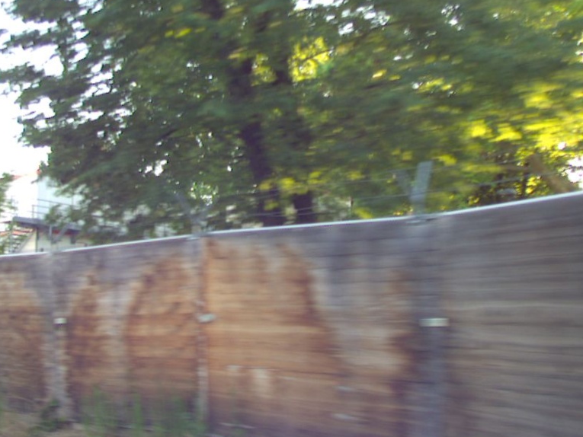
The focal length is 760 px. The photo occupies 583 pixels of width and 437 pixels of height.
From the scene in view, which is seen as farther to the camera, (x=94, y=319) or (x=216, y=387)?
(x=94, y=319)

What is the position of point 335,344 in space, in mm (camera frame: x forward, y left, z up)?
(6810, -374, -1082)

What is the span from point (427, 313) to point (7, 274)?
5.84 meters

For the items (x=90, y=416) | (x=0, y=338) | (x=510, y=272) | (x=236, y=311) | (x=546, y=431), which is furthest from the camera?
(x=0, y=338)

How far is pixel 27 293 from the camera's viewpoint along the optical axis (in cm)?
940

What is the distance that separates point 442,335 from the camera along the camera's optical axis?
248 inches

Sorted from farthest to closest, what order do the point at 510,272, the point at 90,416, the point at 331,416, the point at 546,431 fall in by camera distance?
1. the point at 90,416
2. the point at 331,416
3. the point at 510,272
4. the point at 546,431

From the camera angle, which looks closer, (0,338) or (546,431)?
(546,431)

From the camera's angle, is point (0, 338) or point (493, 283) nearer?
point (493, 283)

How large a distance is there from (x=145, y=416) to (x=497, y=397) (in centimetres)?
379

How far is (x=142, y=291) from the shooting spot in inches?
321

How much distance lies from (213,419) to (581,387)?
3.59m

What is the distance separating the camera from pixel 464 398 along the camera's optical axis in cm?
602

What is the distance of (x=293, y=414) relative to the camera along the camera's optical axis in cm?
700

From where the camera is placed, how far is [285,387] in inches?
280

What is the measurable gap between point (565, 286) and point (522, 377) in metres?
0.69

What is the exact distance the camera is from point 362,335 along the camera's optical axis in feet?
22.0

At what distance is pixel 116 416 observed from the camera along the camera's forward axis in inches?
326

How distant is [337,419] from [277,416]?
64cm

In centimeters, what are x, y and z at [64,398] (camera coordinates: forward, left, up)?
(882, 275, -212)

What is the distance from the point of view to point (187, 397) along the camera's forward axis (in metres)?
7.80

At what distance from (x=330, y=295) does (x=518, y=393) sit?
1.84 metres

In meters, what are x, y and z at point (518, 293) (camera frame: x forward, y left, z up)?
(5.74, -1.57, -0.53)
